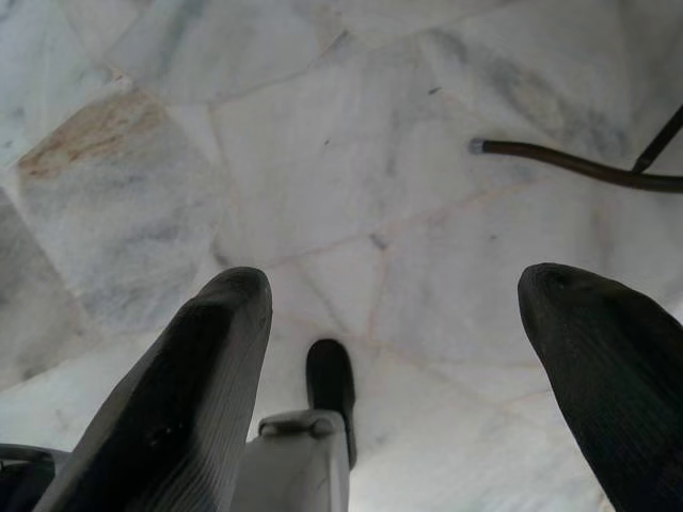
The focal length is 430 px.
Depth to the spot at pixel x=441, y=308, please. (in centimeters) 66.9 cm
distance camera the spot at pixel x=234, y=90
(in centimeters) 76.8 cm
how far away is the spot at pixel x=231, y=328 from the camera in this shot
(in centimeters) 7.0 cm
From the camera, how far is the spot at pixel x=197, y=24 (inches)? 31.8 in
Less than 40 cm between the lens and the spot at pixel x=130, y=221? No
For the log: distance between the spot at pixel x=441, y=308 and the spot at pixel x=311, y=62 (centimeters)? 48.9 cm
